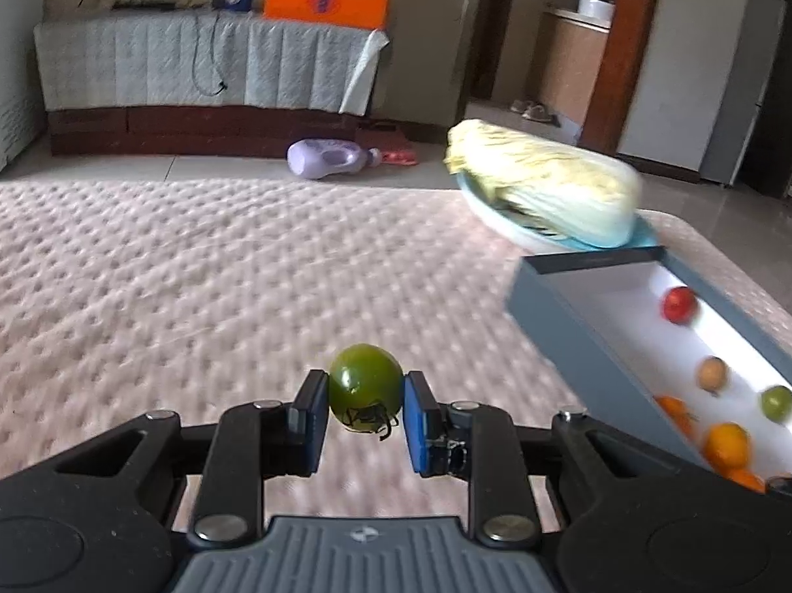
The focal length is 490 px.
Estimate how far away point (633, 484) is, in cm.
6.6
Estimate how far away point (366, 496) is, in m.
0.200
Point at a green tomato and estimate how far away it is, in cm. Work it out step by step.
Pixel: (365, 387)
Opposite edges: (361, 433), (369, 343)
Span in pixels = √((369 - 361)² + (433 - 343)²) = 90 px
Real span ≈ 2.9 cm
Distance from the camera = focal length · real span / span in pixels = 490 · 2.9 / 90 = 15.8 cm
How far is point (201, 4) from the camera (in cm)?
169.5
